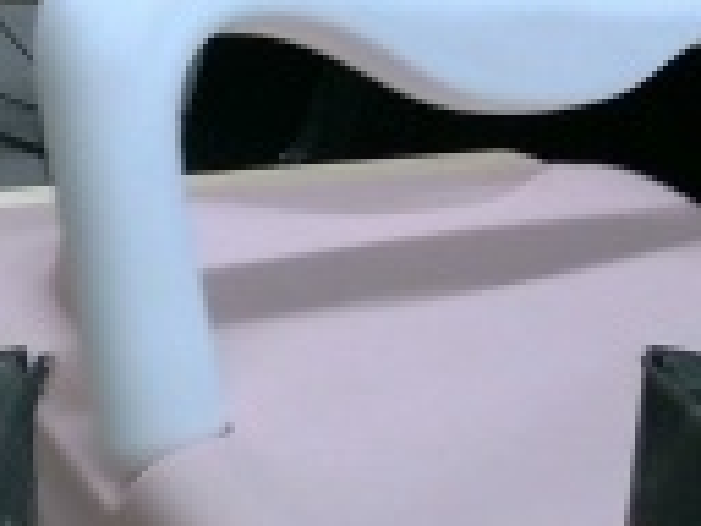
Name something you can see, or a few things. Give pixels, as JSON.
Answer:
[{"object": "box", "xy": [451, 408]}]

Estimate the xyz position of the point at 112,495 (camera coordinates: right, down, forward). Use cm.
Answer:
(-3.4, 3.3, 16.3)

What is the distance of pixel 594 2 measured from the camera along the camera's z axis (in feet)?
0.813

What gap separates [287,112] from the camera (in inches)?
65.08

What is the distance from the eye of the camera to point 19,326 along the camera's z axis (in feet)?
0.644

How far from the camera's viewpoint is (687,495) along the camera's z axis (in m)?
0.096

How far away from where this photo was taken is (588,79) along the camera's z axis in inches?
9.74

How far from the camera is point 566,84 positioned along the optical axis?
0.243m

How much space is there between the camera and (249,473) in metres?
0.169

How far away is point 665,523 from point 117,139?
0.095 meters

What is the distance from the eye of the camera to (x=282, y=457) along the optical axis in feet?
0.582

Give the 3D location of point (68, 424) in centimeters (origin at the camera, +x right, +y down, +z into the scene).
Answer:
(-4.2, 2.4, 17.2)
